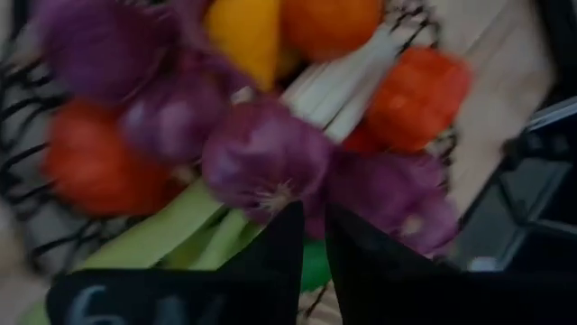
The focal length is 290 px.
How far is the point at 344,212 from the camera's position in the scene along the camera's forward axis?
9.3 cm

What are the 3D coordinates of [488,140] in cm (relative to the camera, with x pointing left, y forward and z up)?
(-31.9, 46.7, 4.0)

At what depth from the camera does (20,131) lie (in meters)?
0.212

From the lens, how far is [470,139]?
0.446 meters

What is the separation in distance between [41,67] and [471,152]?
0.525 m

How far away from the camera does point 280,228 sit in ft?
0.262

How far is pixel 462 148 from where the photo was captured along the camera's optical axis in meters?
0.441

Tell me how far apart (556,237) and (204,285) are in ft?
9.329

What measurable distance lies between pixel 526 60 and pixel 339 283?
587 mm

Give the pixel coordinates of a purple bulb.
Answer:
(266,162)

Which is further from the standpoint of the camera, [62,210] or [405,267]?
[62,210]

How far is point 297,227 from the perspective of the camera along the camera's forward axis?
83mm

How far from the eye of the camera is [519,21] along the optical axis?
0.459m

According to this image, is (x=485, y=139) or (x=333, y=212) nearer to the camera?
(x=333, y=212)

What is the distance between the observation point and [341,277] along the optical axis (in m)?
0.085

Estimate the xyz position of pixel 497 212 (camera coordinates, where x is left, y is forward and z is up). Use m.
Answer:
(-1.469, 2.053, -0.337)

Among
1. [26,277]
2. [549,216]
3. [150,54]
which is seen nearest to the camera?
[150,54]

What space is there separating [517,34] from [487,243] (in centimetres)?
204.8
